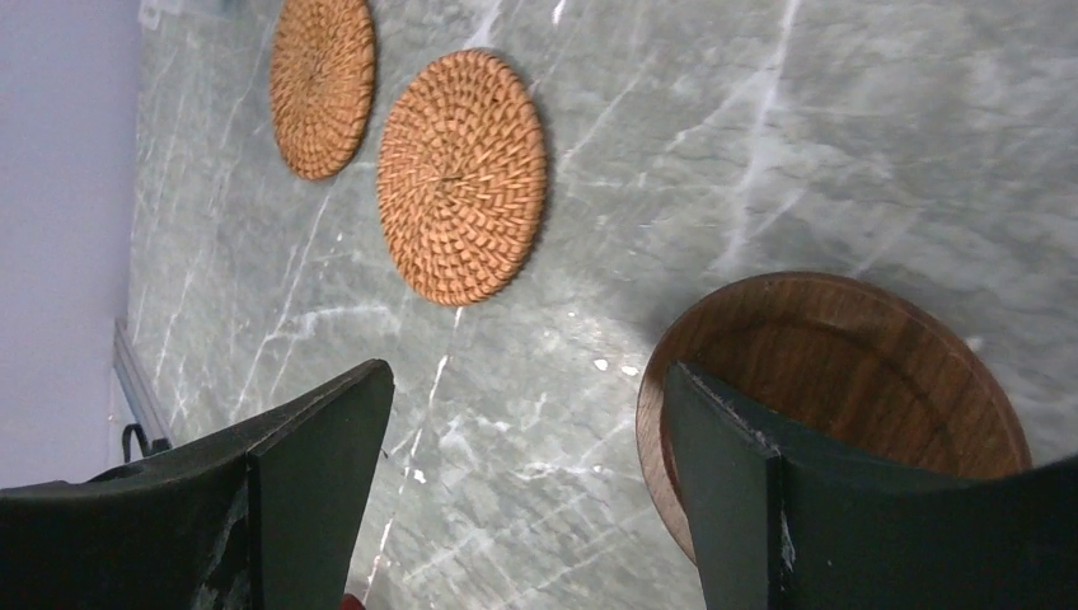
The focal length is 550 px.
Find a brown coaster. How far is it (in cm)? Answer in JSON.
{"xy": [462, 155], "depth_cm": 20.8}
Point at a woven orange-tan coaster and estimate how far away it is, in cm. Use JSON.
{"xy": [323, 43], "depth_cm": 27.3}
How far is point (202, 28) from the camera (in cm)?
40.0
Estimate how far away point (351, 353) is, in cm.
28.8
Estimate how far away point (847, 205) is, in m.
0.128
